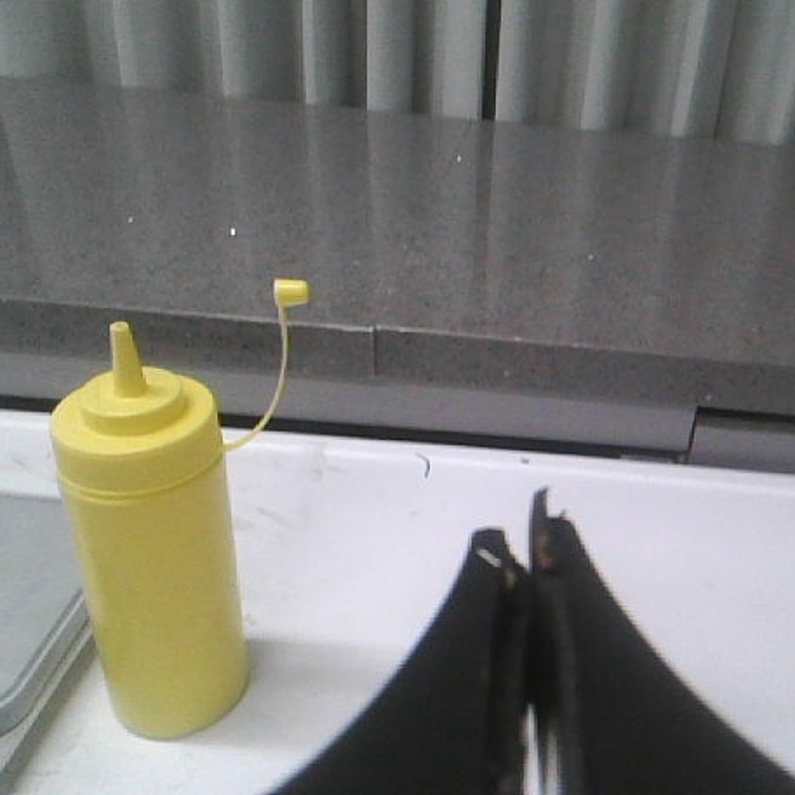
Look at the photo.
Please tell me the depth of the bottle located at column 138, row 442 as seen from the camera. Answer in millimeters. Answer in a sentence.
Answer: The distance from the camera to the bottle is 325mm.
Relative to the gripper, is the bottle on the left?
Answer: Yes
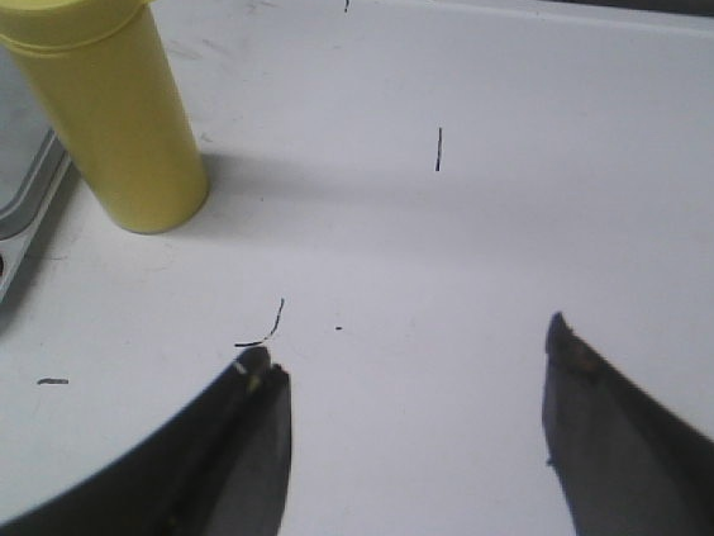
Please tell me the depth of the bottle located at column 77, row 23 as seen from the camera. Answer in millimeters. Answer in a sentence.
Answer: The distance from the camera to the bottle is 248mm.
Relative to the gripper, is the bottle on the left?
Answer: Yes
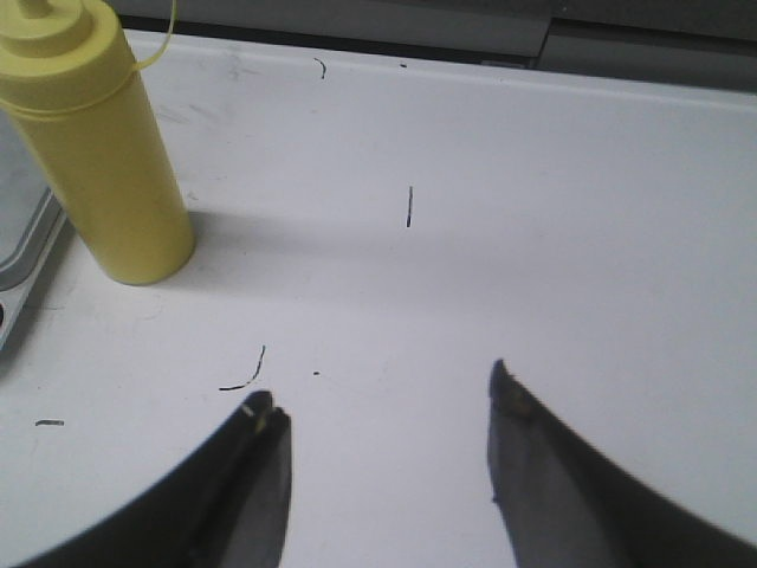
Please tell me the depth of the bottle as seen from the camera. Answer in millimeters. Answer in a sentence.
Answer: The distance from the camera to the bottle is 253mm.
Relative to the gripper, is the bottle on the left?
Answer: Yes
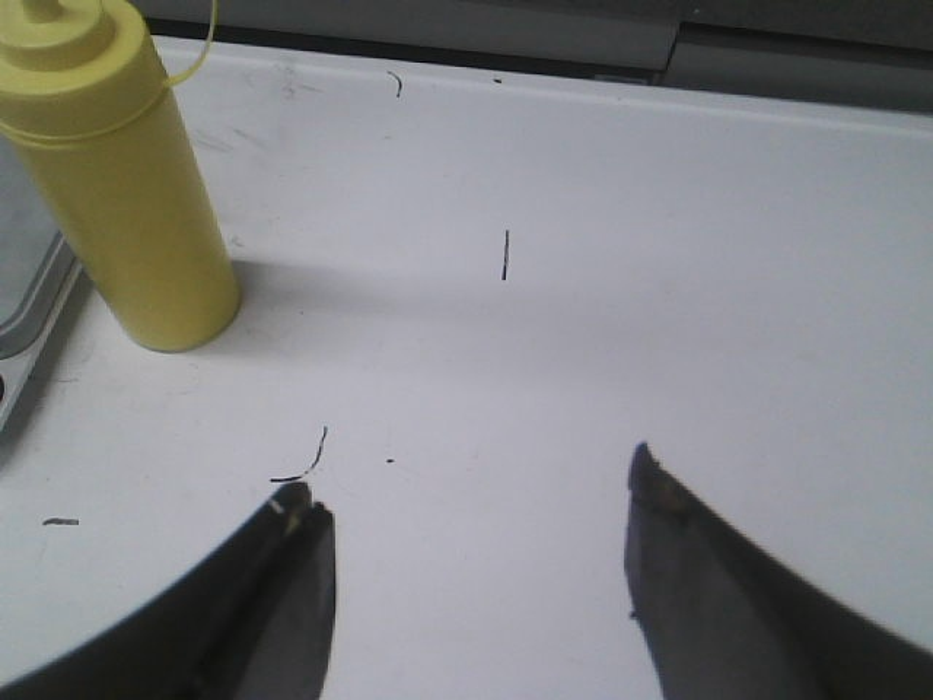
Please tell me the depth of the bottle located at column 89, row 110 as seen from the camera. Answer in millimeters. Answer in a sentence.
Answer: The distance from the camera to the bottle is 248mm.
Relative to the gripper, is the bottle on the left?
Answer: Yes
